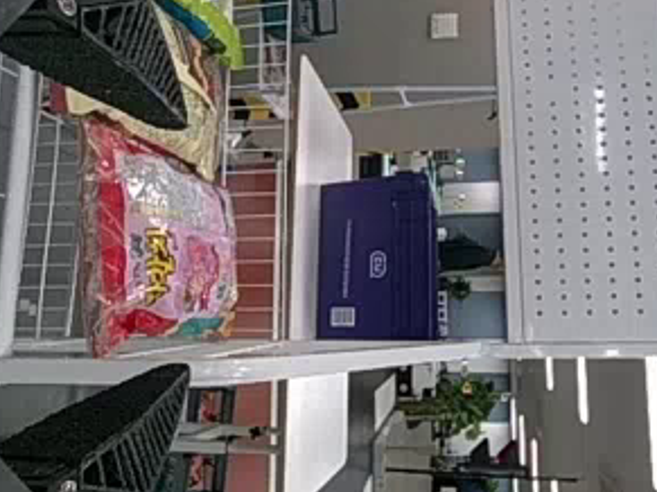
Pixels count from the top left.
<question>How far off is the pink bag from whoever took this picture (cm)? Don't guess: give NOT_FOUND if it isn't shown.</question>
<answer>40.3 centimeters</answer>
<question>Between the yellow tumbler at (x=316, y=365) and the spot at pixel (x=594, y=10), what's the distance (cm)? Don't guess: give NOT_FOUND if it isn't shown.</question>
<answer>NOT_FOUND</answer>
